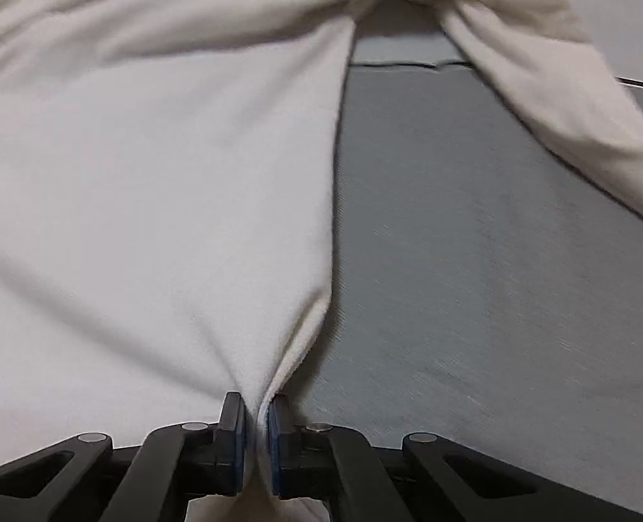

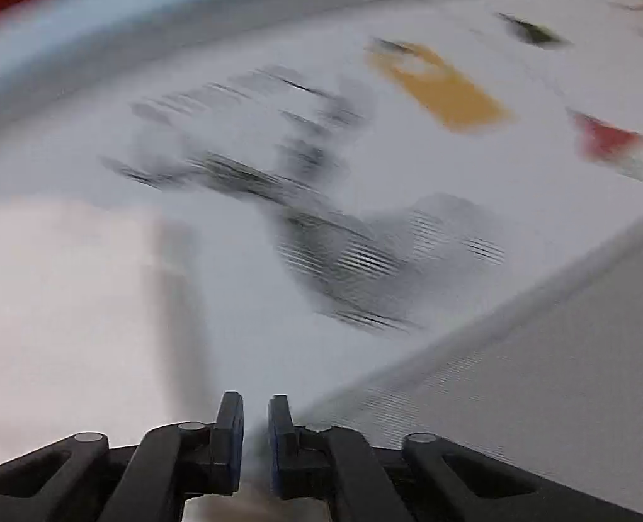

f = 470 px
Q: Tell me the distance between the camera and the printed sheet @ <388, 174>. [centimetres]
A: 29.8 centimeters
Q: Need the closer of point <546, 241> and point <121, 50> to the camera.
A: point <546, 241>
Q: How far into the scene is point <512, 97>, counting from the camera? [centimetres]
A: 35.4 centimeters
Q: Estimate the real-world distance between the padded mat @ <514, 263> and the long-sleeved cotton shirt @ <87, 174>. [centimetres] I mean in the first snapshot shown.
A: 21.6 centimeters
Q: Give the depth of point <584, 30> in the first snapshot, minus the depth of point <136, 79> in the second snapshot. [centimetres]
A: -9.3 centimeters
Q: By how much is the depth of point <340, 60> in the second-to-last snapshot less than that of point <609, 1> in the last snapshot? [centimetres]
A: 25.4 centimeters
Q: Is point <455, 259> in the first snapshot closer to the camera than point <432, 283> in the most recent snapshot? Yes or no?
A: yes
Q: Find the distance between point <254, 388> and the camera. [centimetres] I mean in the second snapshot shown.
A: 21.8 centimeters
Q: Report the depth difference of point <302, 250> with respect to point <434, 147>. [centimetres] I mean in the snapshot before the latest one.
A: -3.8 centimeters
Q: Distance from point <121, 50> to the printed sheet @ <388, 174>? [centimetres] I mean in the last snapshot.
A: 30.5 centimeters
